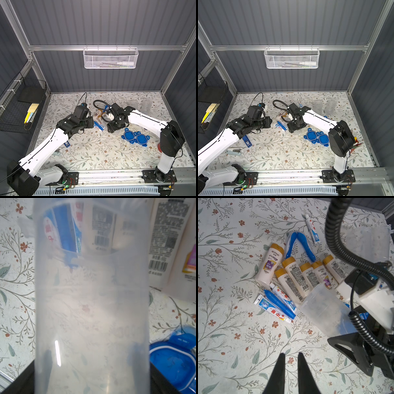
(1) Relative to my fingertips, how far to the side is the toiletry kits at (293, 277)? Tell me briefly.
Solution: Should be 0.9cm to the right.
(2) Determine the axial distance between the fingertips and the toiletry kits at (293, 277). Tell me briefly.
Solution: About 23.3cm, forward only.
